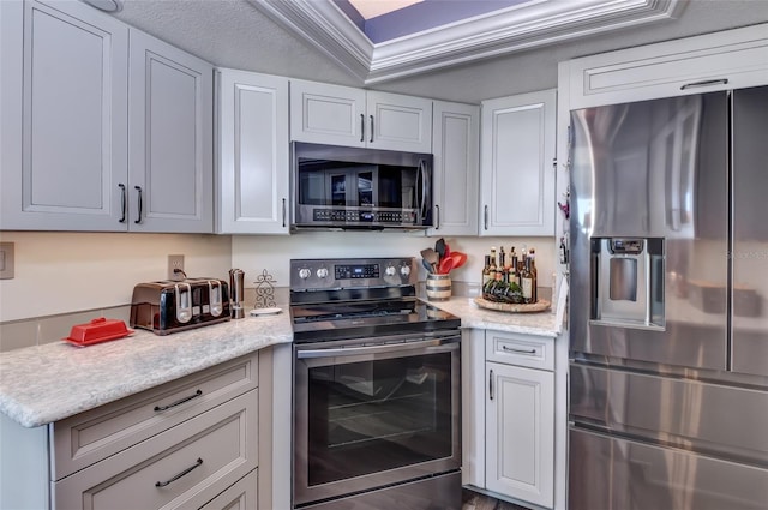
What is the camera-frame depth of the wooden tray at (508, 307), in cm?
202.3
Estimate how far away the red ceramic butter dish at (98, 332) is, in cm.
135.2
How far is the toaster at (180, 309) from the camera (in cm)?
156.0
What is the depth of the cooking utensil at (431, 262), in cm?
246.5
